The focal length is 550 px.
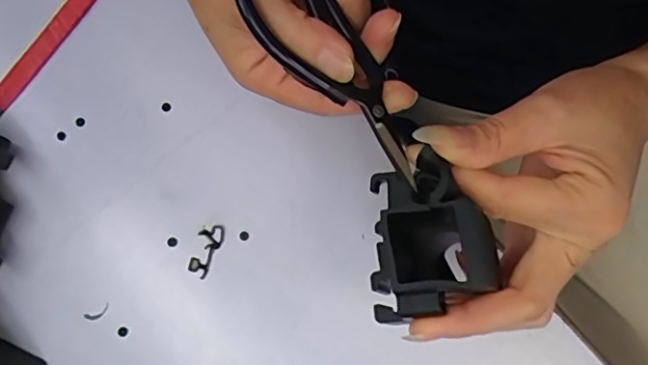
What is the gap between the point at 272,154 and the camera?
0.31 meters

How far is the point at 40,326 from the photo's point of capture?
0.981 ft

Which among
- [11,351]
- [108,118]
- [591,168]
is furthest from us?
[108,118]

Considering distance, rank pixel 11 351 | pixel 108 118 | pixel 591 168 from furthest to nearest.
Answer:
pixel 108 118 > pixel 11 351 > pixel 591 168

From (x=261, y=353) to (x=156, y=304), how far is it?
0.208 feet

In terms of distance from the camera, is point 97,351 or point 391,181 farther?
point 97,351

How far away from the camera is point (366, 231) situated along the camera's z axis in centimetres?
30.2

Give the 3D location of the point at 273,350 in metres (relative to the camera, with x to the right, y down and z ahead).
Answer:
(-0.027, 0.091, 0.297)

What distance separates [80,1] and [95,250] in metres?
0.15

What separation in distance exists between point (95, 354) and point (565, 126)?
259 millimetres

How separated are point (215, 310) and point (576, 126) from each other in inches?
7.93

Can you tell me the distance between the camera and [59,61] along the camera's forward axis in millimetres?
321

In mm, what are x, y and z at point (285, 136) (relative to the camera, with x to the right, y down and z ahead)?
(-22, -26, 313)

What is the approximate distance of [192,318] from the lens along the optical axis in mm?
300

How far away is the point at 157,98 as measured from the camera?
1.044 ft

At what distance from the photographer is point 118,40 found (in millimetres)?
324

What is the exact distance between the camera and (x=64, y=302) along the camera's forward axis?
0.30 metres

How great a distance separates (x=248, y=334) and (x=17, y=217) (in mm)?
142

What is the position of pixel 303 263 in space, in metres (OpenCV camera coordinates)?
(-0.011, 0.044, 0.303)

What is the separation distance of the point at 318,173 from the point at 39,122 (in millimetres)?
162

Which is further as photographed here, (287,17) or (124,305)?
(124,305)

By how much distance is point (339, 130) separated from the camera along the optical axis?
31.1 cm

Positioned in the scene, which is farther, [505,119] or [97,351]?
[97,351]
